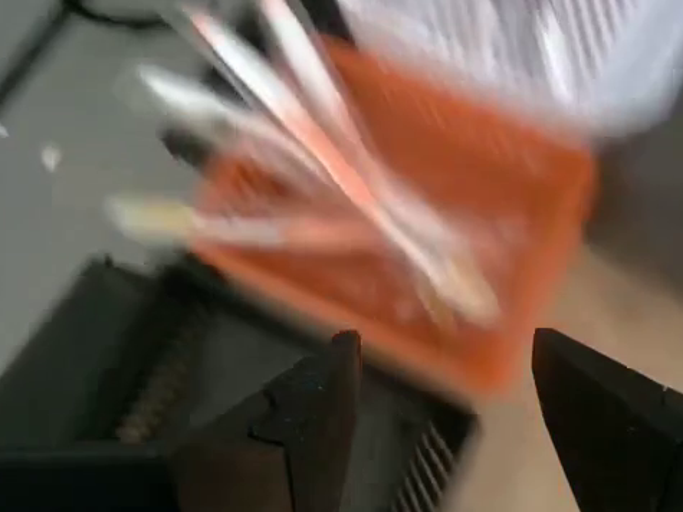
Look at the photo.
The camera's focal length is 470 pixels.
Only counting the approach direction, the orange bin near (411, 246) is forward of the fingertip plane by 4.0in.
